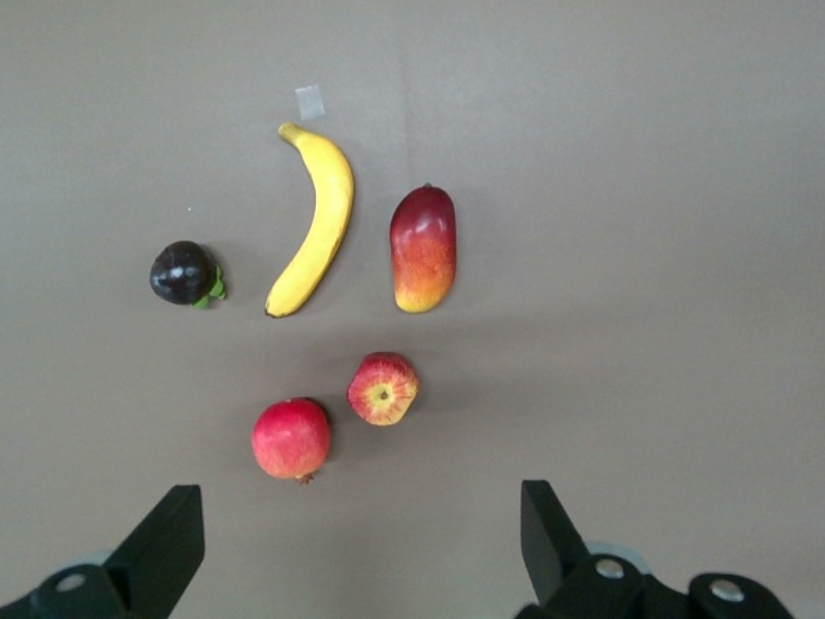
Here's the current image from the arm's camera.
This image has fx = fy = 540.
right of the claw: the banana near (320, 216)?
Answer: no
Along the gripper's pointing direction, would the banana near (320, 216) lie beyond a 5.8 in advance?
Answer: yes
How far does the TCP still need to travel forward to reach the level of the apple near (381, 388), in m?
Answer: 0.35 m
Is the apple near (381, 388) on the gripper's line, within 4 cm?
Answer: no
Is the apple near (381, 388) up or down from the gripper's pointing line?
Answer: down
